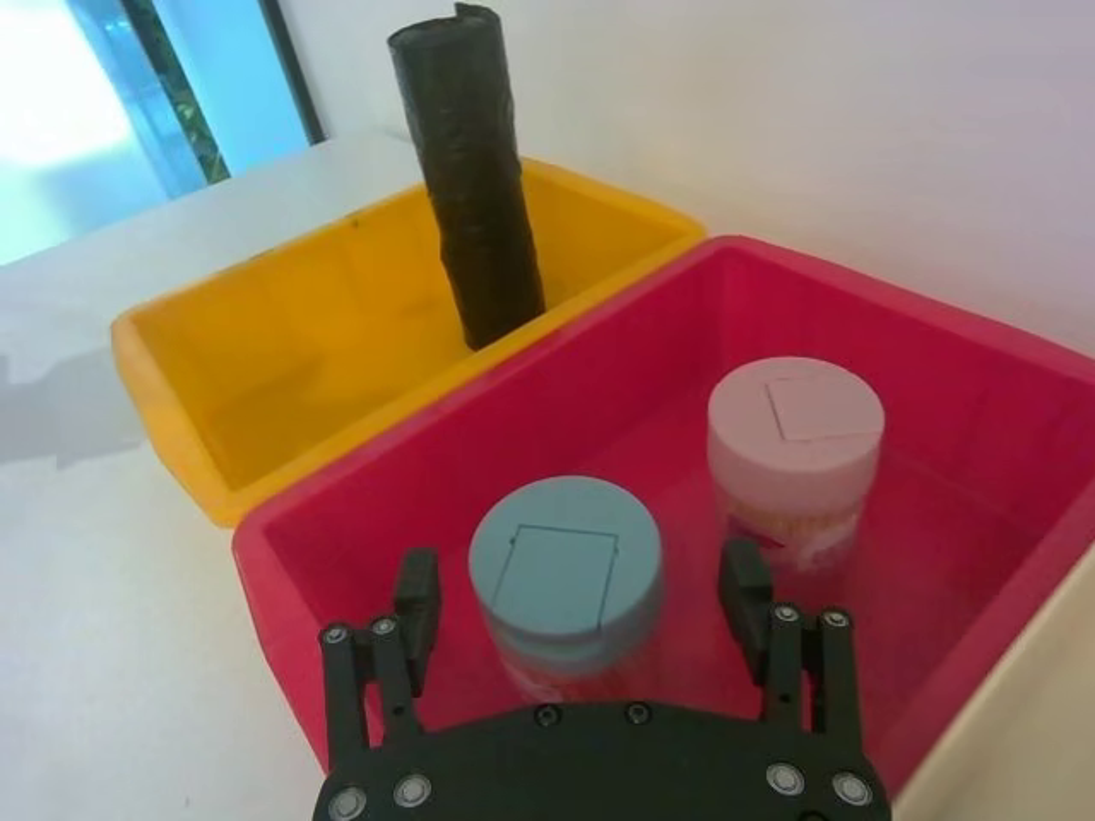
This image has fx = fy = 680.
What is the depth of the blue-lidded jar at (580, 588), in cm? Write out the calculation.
Physical span ~ 4.6 cm
Opposite edges: (476, 588), (662, 588)
Apparent span = 662 - 476 = 186 px
Distance from the camera = focal length * physical span / apparent span = 680 * 4.6 / 186 = 16.8 cm
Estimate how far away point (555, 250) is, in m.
0.39
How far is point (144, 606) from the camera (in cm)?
28.3
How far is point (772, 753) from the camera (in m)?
0.10
